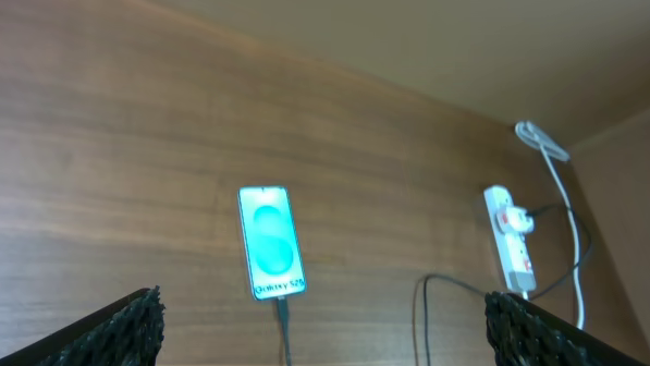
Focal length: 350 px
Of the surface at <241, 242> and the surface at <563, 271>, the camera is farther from the surface at <563, 271>.
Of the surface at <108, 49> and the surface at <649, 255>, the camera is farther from the surface at <649, 255>.
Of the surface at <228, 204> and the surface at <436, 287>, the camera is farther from the surface at <436, 287>.
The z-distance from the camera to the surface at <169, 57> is 51.0 cm.
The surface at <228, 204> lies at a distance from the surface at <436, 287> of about 33.9 cm.
